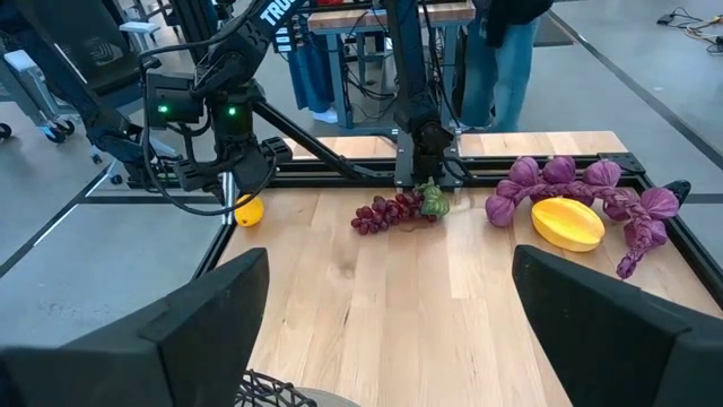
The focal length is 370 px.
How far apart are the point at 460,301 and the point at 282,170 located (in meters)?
0.455

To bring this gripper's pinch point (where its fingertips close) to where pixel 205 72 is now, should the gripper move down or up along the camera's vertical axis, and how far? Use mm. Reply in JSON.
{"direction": "up", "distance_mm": 186}

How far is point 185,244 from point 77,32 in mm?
1585

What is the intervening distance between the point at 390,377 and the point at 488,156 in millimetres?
487

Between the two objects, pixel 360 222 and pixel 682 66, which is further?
pixel 682 66

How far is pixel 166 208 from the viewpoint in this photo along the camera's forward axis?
81.19 inches

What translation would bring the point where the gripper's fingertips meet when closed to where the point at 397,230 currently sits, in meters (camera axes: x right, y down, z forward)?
(0.053, 0.031, 0.513)

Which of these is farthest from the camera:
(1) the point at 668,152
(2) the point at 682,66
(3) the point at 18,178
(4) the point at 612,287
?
(2) the point at 682,66

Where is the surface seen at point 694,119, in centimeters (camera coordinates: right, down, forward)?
(211.0, -51.4, 226.8)

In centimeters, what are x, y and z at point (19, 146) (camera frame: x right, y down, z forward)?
(-265.8, -42.5, 281.3)

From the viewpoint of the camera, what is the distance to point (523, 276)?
101 millimetres

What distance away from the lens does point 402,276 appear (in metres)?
0.547

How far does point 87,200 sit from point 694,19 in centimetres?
539.4

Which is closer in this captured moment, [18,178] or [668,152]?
[668,152]

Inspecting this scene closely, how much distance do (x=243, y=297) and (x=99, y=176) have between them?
282.6 centimetres

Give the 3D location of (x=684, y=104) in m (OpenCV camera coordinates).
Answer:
(2.181, -0.647, 2.418)

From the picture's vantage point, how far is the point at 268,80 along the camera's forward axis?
3.120 metres

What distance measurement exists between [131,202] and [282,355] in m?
2.082

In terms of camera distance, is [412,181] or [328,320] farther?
[412,181]

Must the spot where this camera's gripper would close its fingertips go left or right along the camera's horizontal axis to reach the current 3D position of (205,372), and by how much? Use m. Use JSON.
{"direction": "left", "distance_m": 0.040}

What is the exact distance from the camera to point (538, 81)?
287.8 cm

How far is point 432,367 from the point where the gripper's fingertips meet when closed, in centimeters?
38.7

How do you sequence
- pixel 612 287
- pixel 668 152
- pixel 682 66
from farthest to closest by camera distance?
pixel 682 66 > pixel 668 152 > pixel 612 287

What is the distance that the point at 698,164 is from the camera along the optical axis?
1938mm

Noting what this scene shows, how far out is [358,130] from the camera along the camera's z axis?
241.7 cm

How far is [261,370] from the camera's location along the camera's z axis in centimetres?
45.9

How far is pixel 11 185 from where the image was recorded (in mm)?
2389
